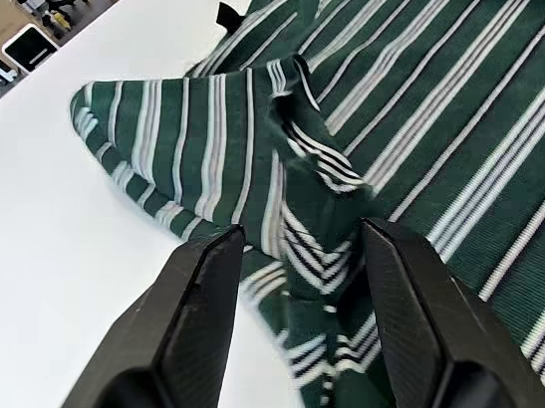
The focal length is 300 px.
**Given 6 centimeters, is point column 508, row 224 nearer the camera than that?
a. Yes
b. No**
b

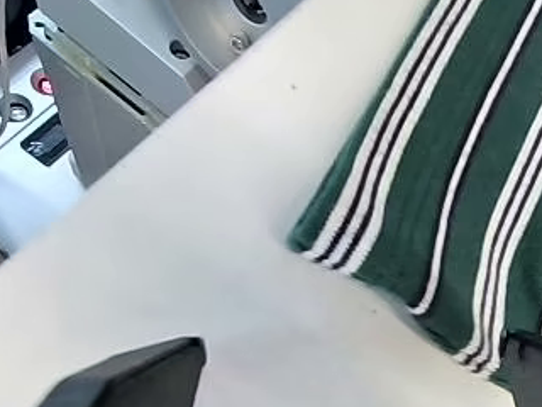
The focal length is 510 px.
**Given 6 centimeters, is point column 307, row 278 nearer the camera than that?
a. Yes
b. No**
b

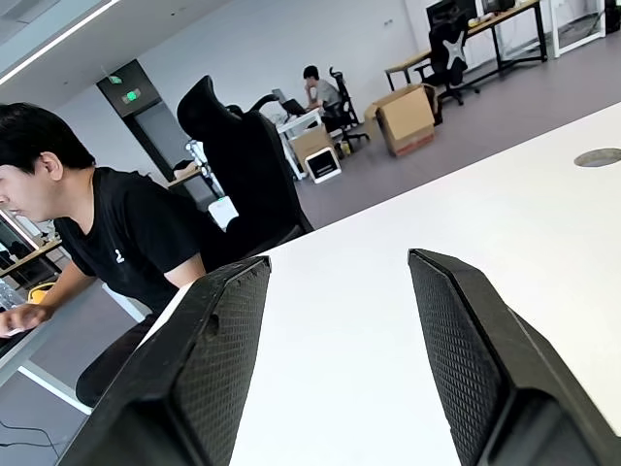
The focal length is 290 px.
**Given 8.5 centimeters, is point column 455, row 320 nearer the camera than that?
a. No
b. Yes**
b

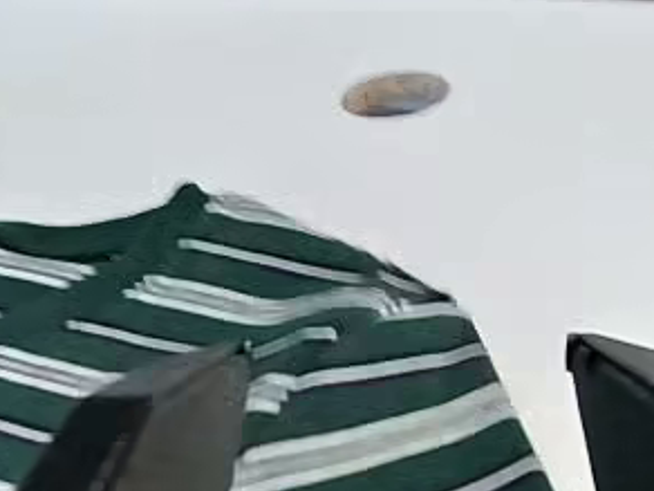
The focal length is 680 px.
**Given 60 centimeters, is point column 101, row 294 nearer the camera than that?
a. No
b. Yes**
b

